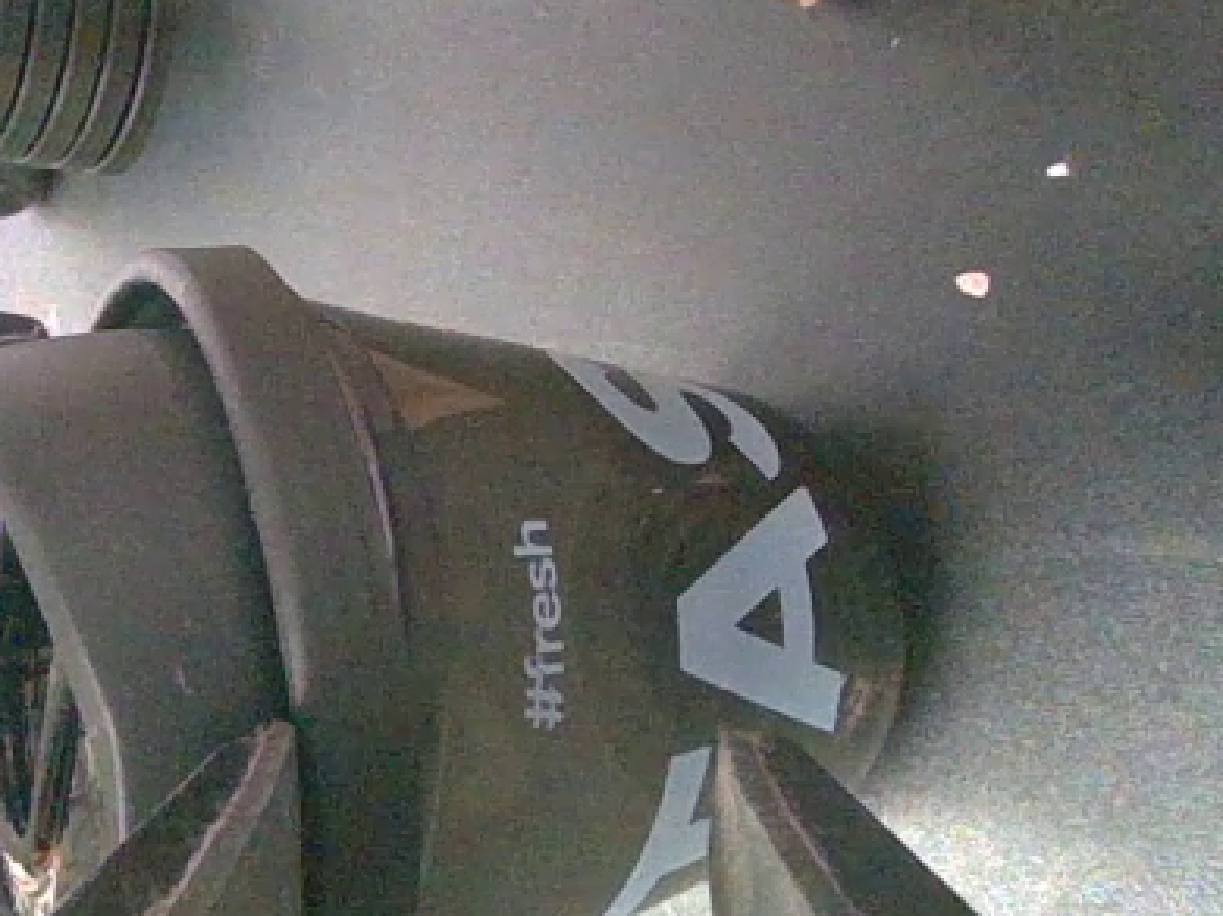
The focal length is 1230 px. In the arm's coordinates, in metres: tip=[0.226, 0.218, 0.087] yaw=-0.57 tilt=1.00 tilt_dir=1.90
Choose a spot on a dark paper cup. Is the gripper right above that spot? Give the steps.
Dark paper cup: at (647, 616)
Spot straight below the gripper: (512, 798)
Offset right in the image ≈ -0.009 m, after correcting for the viewing angle (in raw pixels, the point is right of the landing spot)
Offset up in the image ≈ 0.012 m
Image right, in the arm's axes = (cos(yaw), sin(yaw)) = (cos(-0.57), sin(-0.57)) = (0.842, -0.540)
Image up, in the arm's axes = (-sin(yaw), cos(yaw)) = (0.540, 0.842)
Move = offset right · image right + offset up · image up = -0.009 · (0.842, -0.540) + 0.012 · (0.540, 0.842) = (-0.001, 0.015) m
New position = tip + move = (0.226, 0.218) + (-0.001, 0.015) = (0.225, 0.233) m
Length of the move = √((-0.001)² + 0.015²) = 0.015 m
Lined up (within 0.02 m)? 0.015 < 0.02, so yes
